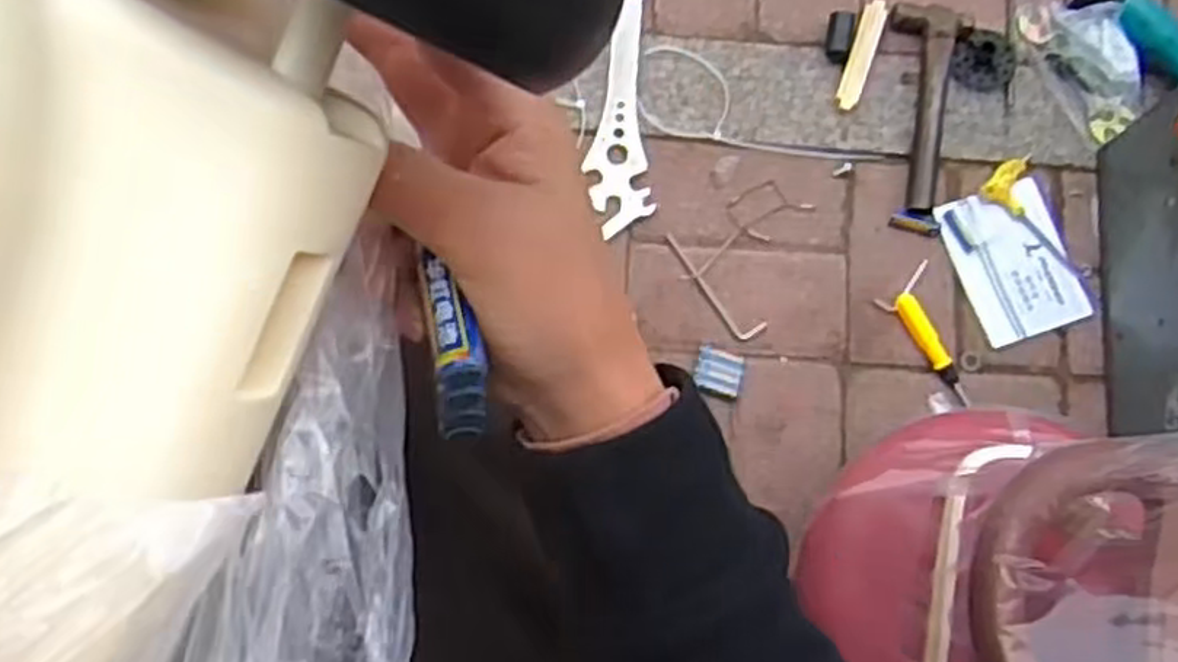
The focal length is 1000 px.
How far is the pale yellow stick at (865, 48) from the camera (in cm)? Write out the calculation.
Edge pixels: (879, 0), (844, 112)
Actual size ≈ 11.1 cm
Size in the image = sqrt((879 - 844)^2 + (112 - 0)^2) = 117 px
Distance from the camera = focal length * actual size / size in the image = 1000 * 11.1 / 117 = 94.9 cm
